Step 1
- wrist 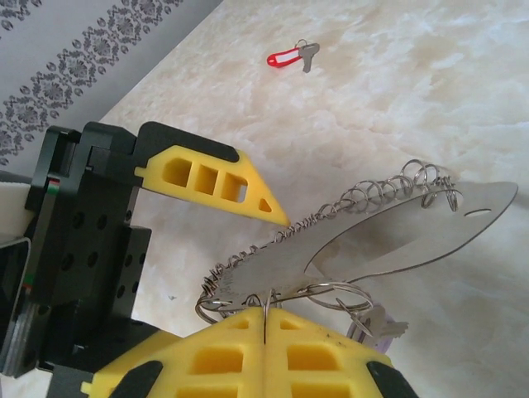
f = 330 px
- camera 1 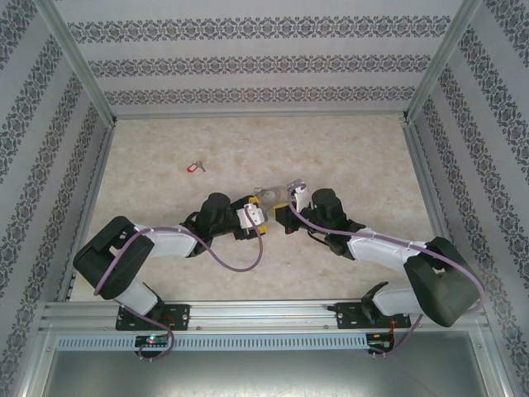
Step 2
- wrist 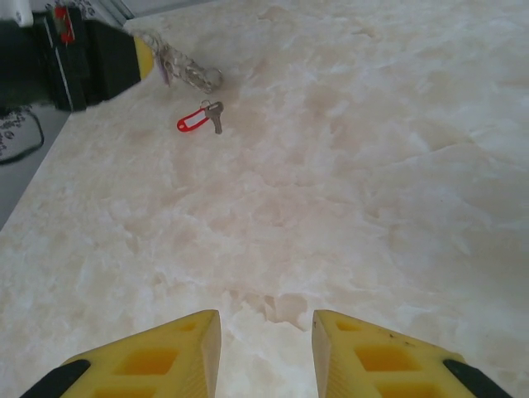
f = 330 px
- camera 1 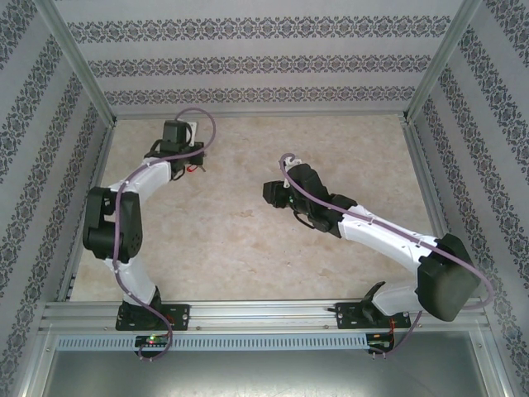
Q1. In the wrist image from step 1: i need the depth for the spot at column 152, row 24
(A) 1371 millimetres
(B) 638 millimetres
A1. B

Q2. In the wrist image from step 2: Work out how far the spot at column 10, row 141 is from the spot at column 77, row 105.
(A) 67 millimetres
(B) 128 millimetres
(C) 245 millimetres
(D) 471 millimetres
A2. D

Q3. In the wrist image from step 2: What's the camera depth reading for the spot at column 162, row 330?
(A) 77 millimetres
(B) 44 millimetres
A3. A

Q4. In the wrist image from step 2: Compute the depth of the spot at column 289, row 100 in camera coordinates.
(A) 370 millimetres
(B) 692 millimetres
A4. A

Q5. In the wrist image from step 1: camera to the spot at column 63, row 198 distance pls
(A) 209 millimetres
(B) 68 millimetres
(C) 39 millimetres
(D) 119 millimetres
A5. D

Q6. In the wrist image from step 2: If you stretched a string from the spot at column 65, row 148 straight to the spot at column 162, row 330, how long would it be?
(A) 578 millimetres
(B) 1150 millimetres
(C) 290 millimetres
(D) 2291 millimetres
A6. A

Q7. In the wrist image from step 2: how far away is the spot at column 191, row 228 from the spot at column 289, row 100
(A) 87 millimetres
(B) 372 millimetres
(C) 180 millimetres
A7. C

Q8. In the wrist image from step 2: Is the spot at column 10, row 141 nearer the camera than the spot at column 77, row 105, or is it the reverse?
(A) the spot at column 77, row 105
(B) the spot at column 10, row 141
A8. A

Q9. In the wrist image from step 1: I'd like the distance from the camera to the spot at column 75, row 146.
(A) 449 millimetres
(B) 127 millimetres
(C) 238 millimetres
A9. B

